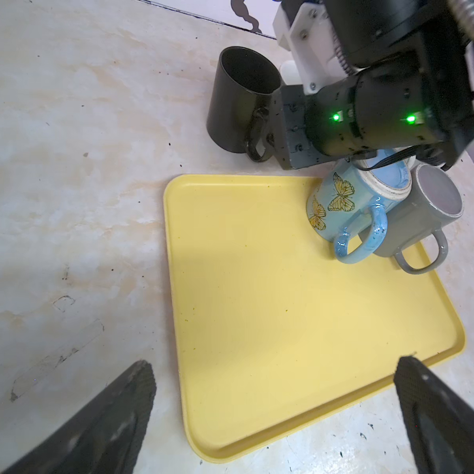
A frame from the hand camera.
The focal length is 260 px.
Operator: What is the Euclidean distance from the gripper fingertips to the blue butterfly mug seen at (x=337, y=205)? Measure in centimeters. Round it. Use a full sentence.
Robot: The Euclidean distance from the gripper fingertips to the blue butterfly mug seen at (x=337, y=205) is 25 cm.
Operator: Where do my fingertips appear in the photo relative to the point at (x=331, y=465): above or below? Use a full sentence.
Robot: The fingertips appear above the point at (x=331, y=465) in the photo.
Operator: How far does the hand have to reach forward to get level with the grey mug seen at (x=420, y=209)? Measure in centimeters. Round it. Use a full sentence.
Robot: Looking down the gripper's axis, the fingertips are behind the grey mug seen at (x=420, y=209) by 23 cm.
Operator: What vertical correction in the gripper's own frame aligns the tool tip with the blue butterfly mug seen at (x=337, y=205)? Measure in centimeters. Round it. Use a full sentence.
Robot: In gripper coordinates, the vertical correction needed to align with the blue butterfly mug seen at (x=337, y=205) is 4 cm down.
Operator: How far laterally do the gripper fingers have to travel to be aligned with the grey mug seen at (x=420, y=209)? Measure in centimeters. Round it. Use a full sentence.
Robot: The lateral shift required before the jaws line up with the grey mug seen at (x=420, y=209) is 18 cm to the right.
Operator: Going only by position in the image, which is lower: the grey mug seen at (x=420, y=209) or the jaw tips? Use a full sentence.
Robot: The jaw tips are lower in the image.
